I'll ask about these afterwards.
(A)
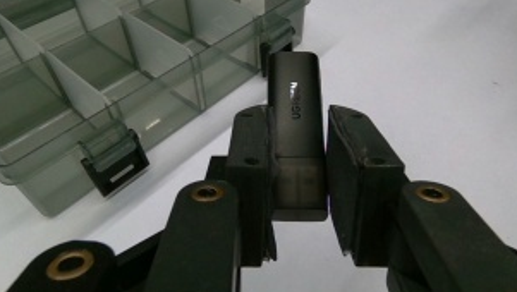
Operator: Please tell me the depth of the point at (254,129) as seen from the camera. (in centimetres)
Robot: 9.2
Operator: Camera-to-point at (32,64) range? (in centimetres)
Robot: 19.3
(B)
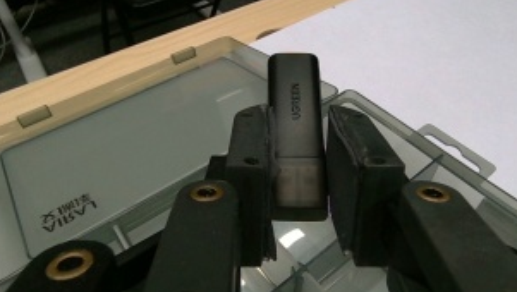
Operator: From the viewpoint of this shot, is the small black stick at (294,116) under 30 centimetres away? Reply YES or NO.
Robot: YES
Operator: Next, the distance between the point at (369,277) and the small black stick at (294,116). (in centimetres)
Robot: 11.3
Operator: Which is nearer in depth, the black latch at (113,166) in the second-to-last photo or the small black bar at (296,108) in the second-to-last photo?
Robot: small black bar
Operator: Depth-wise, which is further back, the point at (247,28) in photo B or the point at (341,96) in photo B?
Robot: point at (247,28) in photo B
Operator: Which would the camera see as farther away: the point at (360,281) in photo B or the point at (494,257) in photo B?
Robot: point at (360,281) in photo B
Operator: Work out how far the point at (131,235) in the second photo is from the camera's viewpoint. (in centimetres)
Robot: 16.5
